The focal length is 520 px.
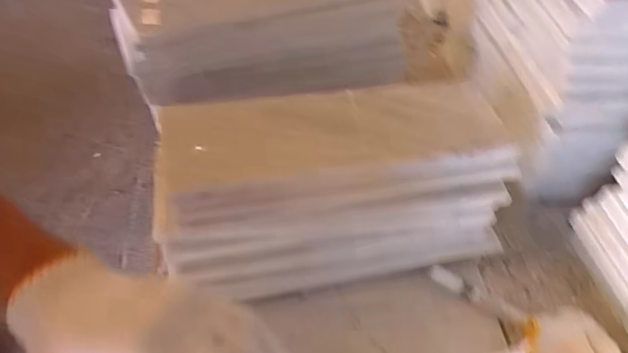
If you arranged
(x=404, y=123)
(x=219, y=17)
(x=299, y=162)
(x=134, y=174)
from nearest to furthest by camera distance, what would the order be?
(x=299, y=162), (x=404, y=123), (x=219, y=17), (x=134, y=174)

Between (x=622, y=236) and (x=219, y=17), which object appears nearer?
(x=622, y=236)

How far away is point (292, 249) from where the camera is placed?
1.551ft

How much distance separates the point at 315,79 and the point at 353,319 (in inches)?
11.02

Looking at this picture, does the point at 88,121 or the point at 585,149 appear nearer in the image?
the point at 585,149

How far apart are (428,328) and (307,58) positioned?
1.015ft

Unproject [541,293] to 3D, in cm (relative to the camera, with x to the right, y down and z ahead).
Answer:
(23.3, 12.0, 53.8)

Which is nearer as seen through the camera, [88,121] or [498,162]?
[498,162]

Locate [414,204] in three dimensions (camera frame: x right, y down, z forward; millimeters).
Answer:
(90, 25, 469)

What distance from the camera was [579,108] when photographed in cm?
51.0

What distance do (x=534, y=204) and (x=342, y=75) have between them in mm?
272

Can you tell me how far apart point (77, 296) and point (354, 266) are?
0.940 feet

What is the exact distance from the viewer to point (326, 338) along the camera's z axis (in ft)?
1.556

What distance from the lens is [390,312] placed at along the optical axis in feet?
1.616

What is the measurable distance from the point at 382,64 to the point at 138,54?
0.290m

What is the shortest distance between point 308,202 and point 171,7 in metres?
0.272

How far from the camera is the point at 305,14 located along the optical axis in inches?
21.89

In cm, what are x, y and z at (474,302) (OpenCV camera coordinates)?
(15.3, 12.0, 49.7)

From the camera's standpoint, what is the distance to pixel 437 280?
0.507m

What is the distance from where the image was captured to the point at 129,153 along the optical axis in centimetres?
174.0

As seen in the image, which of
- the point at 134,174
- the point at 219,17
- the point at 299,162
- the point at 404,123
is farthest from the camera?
the point at 134,174

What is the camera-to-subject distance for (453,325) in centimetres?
48.5

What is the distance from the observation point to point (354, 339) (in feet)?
1.562
